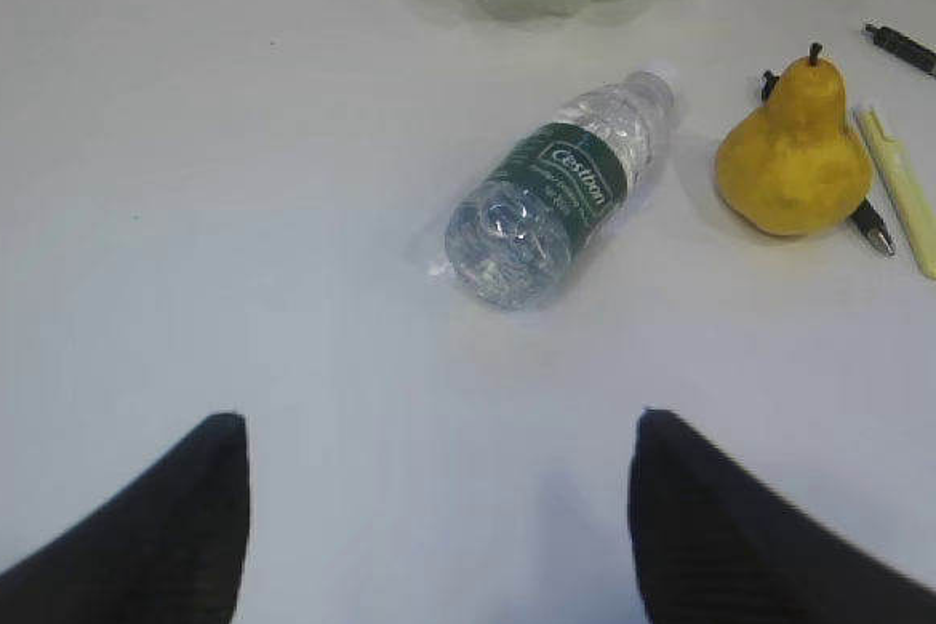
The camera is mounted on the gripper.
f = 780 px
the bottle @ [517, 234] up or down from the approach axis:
down
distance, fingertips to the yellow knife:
17.1 inches
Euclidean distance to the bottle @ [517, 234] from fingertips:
9.8 inches
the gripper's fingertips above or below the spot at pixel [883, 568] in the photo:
above
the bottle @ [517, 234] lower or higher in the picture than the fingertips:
higher
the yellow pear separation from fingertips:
13.0 inches
